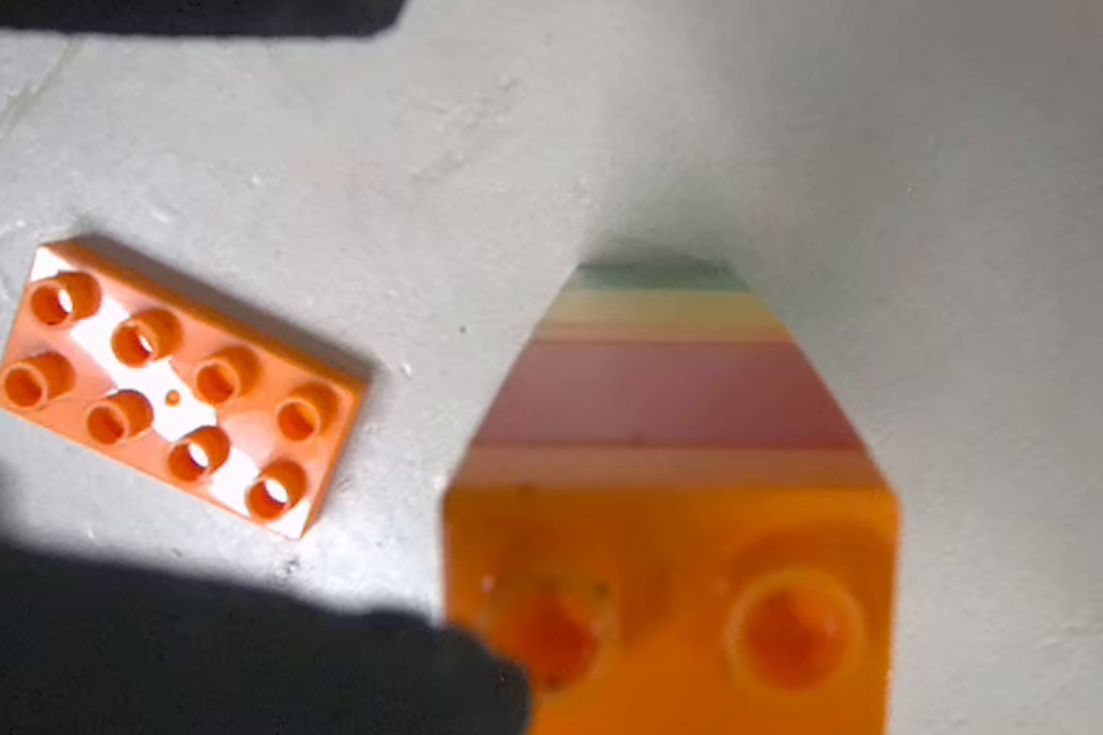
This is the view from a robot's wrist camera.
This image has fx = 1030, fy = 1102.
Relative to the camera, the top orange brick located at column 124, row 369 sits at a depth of 19.5 cm.
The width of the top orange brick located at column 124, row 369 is 3.4 cm.
